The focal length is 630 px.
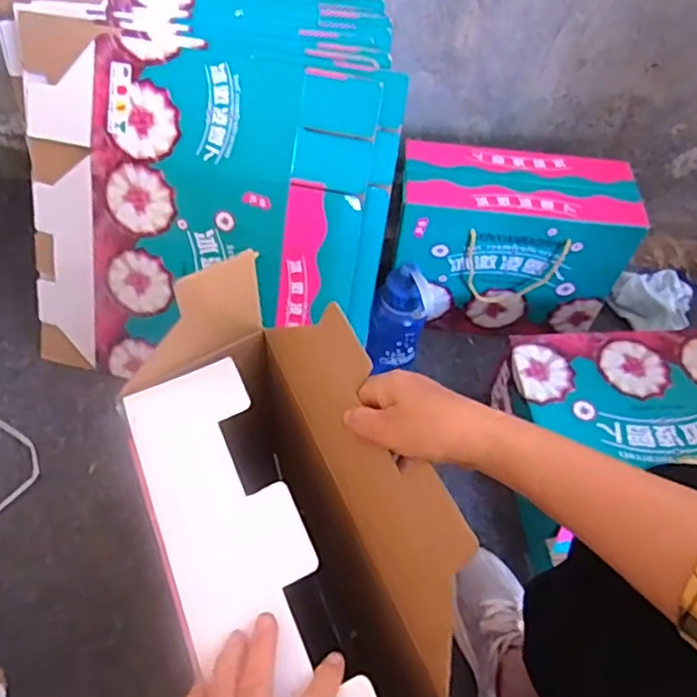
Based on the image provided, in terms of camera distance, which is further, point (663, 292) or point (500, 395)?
point (663, 292)

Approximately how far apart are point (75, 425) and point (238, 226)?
1.218 feet

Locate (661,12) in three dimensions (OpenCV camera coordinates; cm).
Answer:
(43.4, -46.5, 85.8)

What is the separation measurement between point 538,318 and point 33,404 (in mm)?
791

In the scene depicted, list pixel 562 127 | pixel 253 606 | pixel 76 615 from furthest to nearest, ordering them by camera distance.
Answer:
pixel 562 127 > pixel 76 615 > pixel 253 606

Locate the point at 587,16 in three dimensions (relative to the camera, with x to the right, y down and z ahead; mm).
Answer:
(331, -461, 859)

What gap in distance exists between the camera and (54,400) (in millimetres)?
925

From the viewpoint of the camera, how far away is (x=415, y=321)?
0.873 meters

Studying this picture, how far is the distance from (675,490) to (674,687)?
16.0 cm

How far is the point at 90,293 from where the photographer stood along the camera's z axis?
0.893 meters

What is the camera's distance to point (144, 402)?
0.513m

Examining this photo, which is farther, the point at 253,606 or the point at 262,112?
the point at 262,112

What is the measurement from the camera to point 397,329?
2.932 feet

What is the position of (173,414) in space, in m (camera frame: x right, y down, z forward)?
(-0.141, 0.053, 0.504)

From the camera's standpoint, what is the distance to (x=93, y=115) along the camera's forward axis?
798mm

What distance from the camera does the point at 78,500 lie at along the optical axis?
32.60 inches

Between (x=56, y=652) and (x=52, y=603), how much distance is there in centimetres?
5.5

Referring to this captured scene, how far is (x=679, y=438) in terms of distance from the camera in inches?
31.31

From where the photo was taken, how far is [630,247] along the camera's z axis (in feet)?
2.940

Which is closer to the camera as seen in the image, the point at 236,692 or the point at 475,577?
the point at 236,692

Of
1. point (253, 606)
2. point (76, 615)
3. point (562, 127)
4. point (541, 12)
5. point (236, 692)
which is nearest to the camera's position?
point (236, 692)

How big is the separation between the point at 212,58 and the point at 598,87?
22.86 inches

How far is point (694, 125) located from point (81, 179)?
37.18 inches
